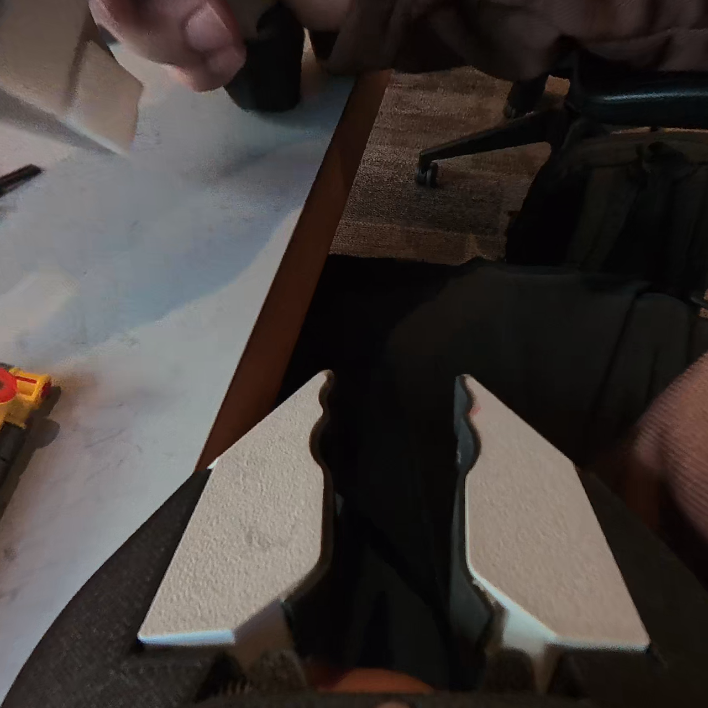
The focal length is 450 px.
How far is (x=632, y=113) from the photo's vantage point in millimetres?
212

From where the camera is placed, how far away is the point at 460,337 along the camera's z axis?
220mm

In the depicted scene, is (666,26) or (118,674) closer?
(118,674)

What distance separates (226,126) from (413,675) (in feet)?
0.674

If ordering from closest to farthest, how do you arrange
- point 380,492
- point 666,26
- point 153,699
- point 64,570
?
point 153,699 < point 64,570 < point 380,492 < point 666,26

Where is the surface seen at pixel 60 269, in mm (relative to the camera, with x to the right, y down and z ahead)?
(-94, -25, 162)

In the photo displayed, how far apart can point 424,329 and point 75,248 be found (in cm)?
13.9

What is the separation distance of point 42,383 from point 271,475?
0.076 meters

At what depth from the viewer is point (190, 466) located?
114 millimetres

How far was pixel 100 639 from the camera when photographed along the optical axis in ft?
0.200

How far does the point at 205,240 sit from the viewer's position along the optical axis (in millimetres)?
163

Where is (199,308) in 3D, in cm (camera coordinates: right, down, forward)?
(-4.6, -1.2, 14.5)

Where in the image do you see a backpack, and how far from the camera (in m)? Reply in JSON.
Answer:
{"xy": [631, 211], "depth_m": 0.573}

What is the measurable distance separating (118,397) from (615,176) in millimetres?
630

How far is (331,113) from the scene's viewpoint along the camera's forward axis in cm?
20.1

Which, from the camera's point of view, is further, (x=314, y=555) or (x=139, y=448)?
(x=139, y=448)

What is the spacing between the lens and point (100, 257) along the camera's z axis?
0.535 ft

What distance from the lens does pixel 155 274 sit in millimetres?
156
